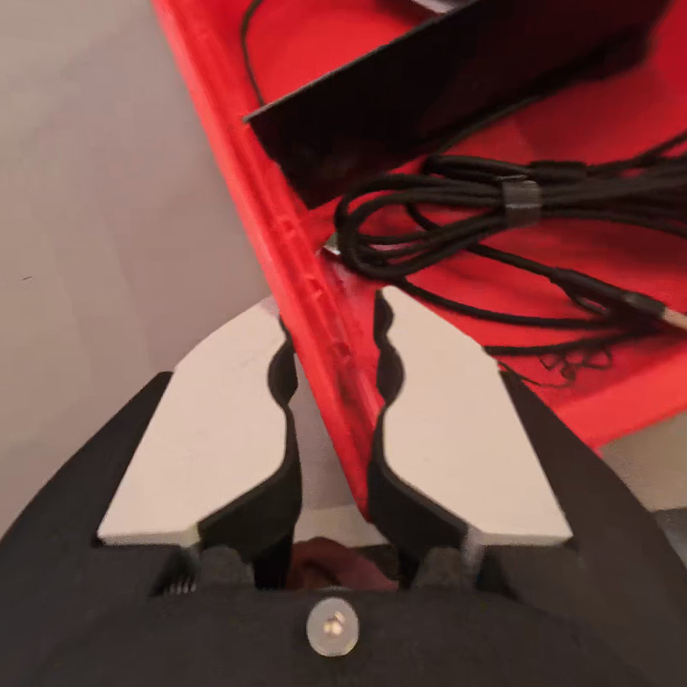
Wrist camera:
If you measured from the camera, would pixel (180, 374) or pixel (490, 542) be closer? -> pixel (490, 542)
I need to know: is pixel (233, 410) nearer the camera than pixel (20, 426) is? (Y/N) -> Y
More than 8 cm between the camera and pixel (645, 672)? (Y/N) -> N
